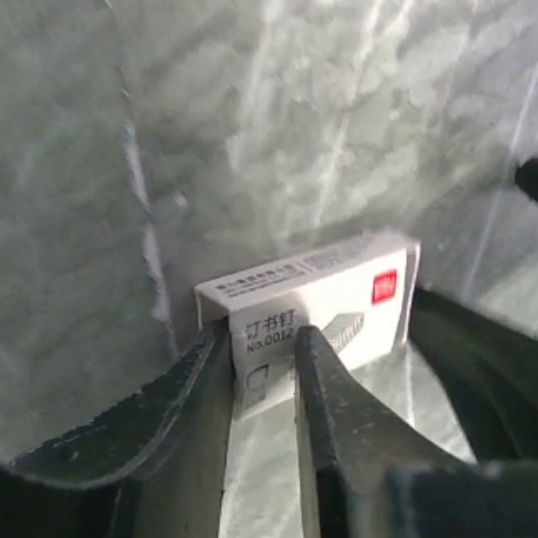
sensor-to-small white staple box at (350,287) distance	16 cm
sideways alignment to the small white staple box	right: 2 cm
